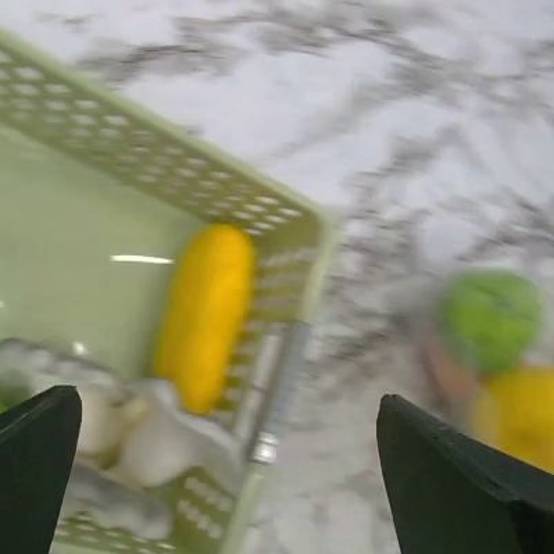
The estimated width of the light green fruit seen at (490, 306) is 7cm.
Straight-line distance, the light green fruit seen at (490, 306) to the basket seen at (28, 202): 29cm.
